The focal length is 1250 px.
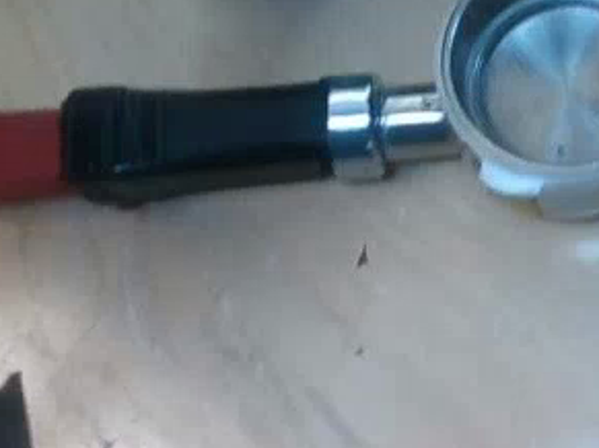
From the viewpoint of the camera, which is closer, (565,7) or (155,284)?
(565,7)

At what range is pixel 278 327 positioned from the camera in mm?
324

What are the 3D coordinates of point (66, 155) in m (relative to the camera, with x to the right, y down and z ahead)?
(-0.058, -0.018, 0.324)

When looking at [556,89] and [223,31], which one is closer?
[556,89]

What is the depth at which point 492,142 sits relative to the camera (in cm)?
27.5

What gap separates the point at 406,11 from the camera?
0.333 meters

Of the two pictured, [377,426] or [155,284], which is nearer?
[377,426]

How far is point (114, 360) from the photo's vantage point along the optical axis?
33.7 centimetres

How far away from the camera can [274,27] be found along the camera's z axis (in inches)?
13.58

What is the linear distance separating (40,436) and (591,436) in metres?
0.142

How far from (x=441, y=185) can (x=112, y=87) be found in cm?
8.8

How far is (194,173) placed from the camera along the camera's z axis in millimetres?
318

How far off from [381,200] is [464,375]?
0.164ft

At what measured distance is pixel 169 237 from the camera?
0.340 meters

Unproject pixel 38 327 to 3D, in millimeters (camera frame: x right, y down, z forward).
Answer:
(-69, 27, 346)

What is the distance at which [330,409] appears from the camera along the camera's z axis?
315mm

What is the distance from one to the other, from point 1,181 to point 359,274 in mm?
95
